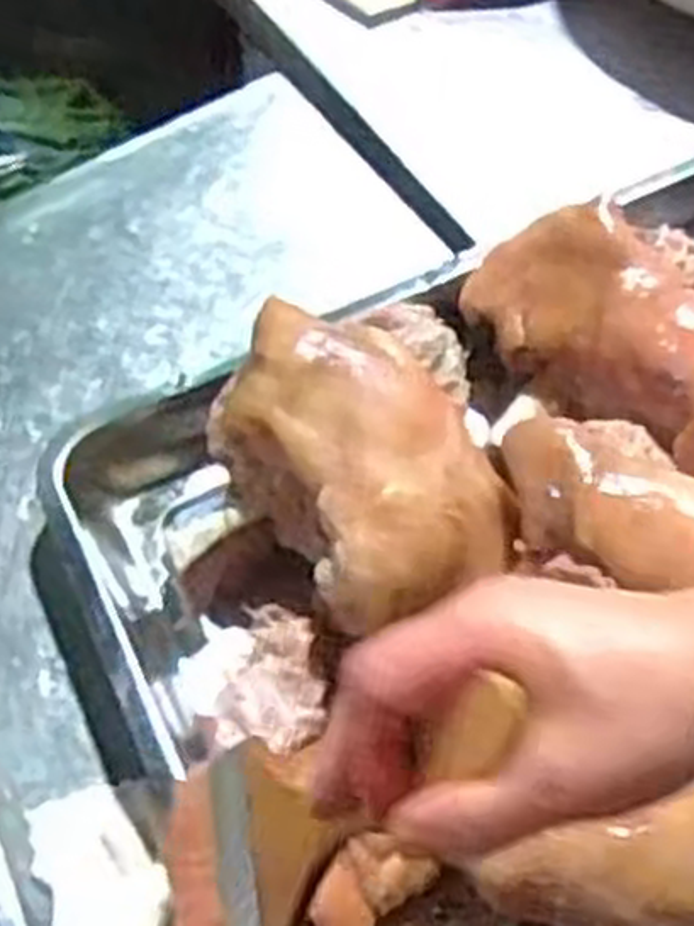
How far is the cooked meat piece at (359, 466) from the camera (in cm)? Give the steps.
Endpoints: (266, 299), (472, 581)
Physical span ≈ 16.6 cm
Apparent span = √((472 - 266)² + (581 - 299)²) = 349 px
Focal length ≈ 1320 px
Distance from the camera = focal length × physical span / apparent span = 1320 × 16.6 / 349 = 62.8 cm
